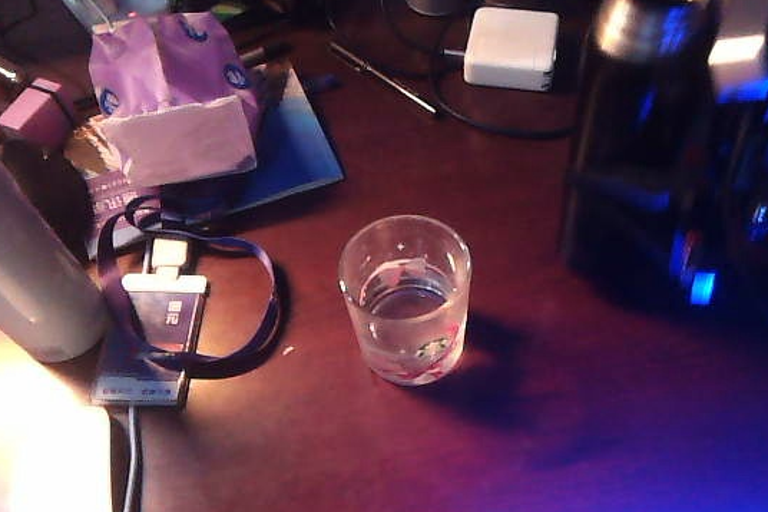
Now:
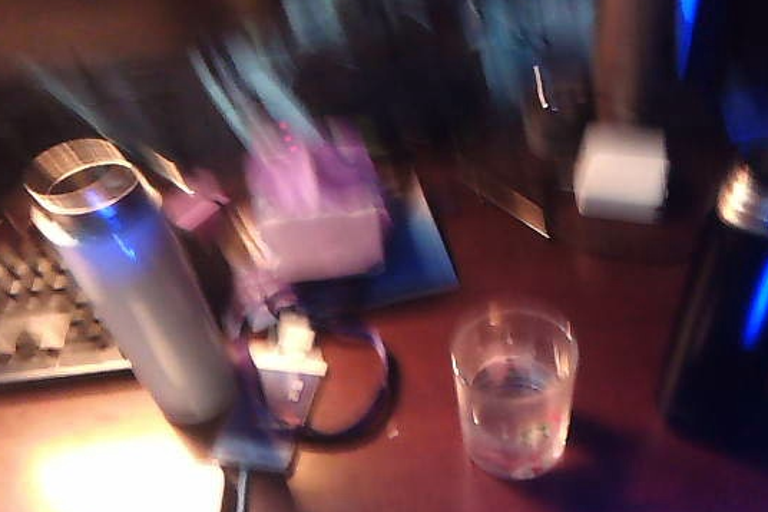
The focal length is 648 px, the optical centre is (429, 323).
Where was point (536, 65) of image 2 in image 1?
out of view
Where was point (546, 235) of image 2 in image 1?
[432, 110]
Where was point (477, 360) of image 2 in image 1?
[367, 269]
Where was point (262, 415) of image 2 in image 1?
[140, 344]
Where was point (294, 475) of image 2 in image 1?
[186, 405]
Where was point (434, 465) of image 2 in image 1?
[334, 378]
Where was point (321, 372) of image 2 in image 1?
[200, 288]
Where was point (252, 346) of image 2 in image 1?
[116, 265]
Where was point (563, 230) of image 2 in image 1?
[450, 103]
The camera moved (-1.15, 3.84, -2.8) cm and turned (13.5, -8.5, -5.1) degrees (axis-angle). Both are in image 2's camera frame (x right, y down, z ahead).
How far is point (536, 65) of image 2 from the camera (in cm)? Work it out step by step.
Match in image 1: out of view, so can't triangulate
Estimated depth ≈ 72.1 cm
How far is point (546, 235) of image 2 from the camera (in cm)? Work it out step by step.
Match in image 1: (432, 110)
Lens distortion: small
Corrected for the turn = (432, 110) rotated by (-13.5, 8.5, 5.1) degrees = (539, 273)
Disparity in y = 273 - 235 = 38 px
Pixels from centre = 273 - 323 = -50 px
Depth = (focal length * move down - pixels from centre * move ahead) / disparity = (648 * 3.84 - (-50) * (-2.8)) / 38 = (2488.32 - 140) / 38 = 2348.32 / 38 = 61.8 cm
